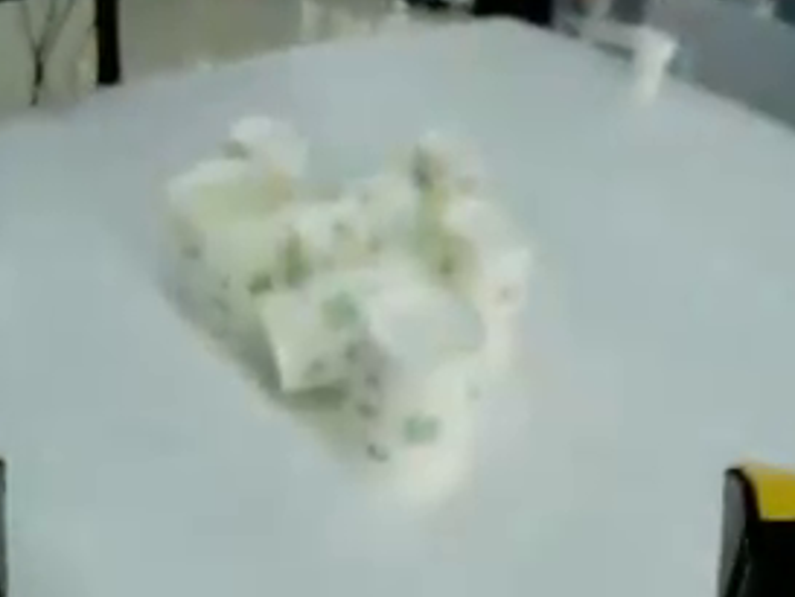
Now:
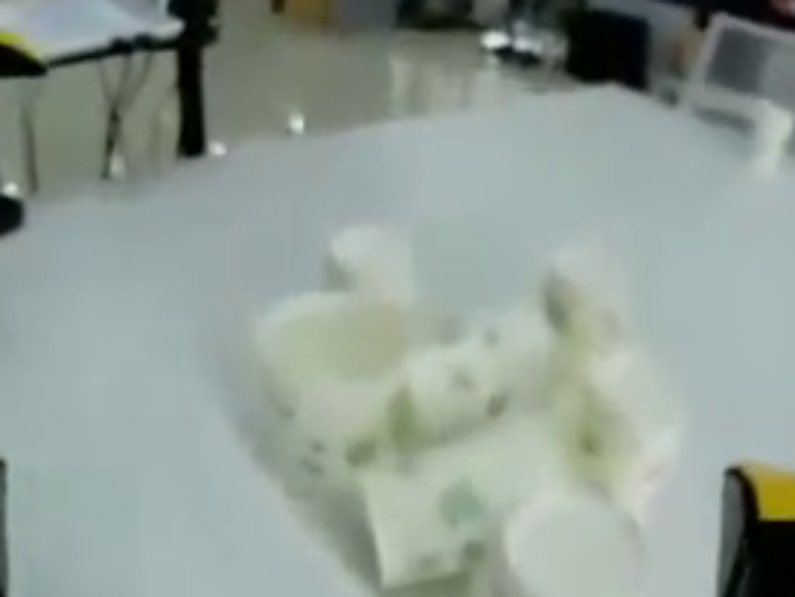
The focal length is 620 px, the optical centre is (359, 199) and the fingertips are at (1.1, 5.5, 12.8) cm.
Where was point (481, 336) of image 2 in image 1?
[358, 195]
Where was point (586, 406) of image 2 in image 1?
[444, 240]
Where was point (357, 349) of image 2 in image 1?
[253, 203]
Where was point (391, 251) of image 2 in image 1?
[286, 140]
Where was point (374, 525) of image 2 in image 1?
[276, 349]
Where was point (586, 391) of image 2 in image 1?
[444, 230]
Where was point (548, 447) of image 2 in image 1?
[411, 267]
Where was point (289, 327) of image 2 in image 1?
[197, 188]
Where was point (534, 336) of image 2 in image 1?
[404, 196]
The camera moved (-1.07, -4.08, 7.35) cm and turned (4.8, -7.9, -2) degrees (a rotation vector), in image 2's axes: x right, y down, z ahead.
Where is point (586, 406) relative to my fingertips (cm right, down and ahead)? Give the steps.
Same point in image 1: (444, 240)
Lens distortion: too large to triangulate
Depth ≈ 25.2 cm
Right of the camera ≈ 10.1 cm
Down from the camera ≈ 9.2 cm
From the fingertips = (right, down, depth) − fingertips = (10.1, 9.2, 25.2) − (1.1, 5.5, 12.8) = (9.0, 3.7, 12.4) cm
Would closing now pinch that exact spot? no
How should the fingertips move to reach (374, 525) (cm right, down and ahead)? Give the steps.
Same point in image 1: (276, 349)
Lens distortion: too large to triangulate
Depth ≈ 22.2 cm
Right of the camera ≈ 0.6 cm
Down from the camera ≈ 13.0 cm
From the fingertips = (right, down, depth) − fingertips = (0.6, 13.0, 22.2) − (1.1, 5.5, 12.8) = (-0.5, 7.5, 9.4) cm
Would closing now pinch that exact spot? no
